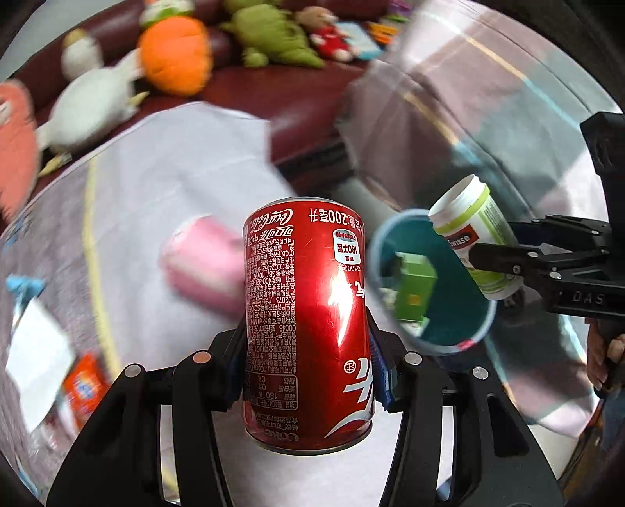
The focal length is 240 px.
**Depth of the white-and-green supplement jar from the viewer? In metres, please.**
0.132 m

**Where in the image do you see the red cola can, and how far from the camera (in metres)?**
x=306, y=319, 0.077 m

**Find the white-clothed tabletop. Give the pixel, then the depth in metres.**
x=204, y=156, 0.292 m

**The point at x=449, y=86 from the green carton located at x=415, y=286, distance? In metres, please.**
0.352 m

